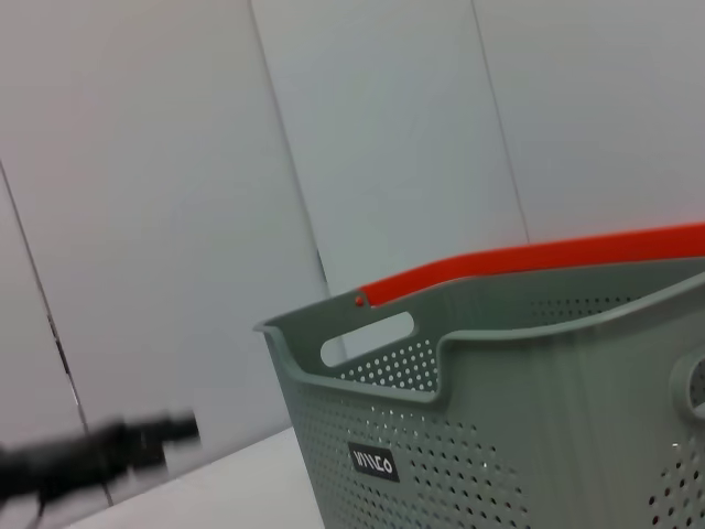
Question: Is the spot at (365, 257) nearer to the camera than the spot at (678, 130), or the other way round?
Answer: the spot at (678, 130)

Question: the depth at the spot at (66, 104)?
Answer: around 846 mm

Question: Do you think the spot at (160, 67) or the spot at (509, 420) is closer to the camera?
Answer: the spot at (509, 420)

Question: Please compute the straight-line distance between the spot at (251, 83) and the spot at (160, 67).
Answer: around 124 mm

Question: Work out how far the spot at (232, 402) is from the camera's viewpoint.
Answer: around 925 mm

